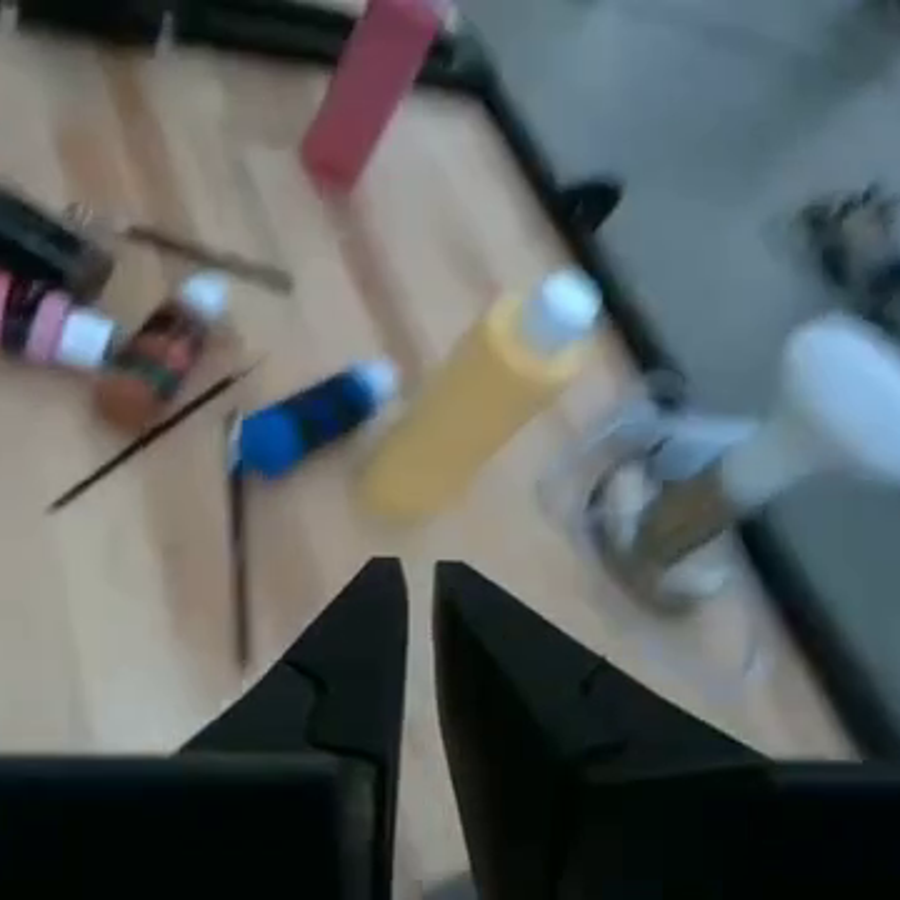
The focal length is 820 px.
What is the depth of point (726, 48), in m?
3.972
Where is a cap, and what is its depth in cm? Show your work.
Location: (561, 311)
Edge pixels: (528, 345), (591, 281)
Apparent size = √((591 - 528)² + (345 - 281)²) = 90 px
True size ≈ 3.9 cm
Distance from the camera = focal length × true size / apparent size = 820 × 3.9 / 90 = 35.5 cm
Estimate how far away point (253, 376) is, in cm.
46.6
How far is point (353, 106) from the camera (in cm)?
55.0
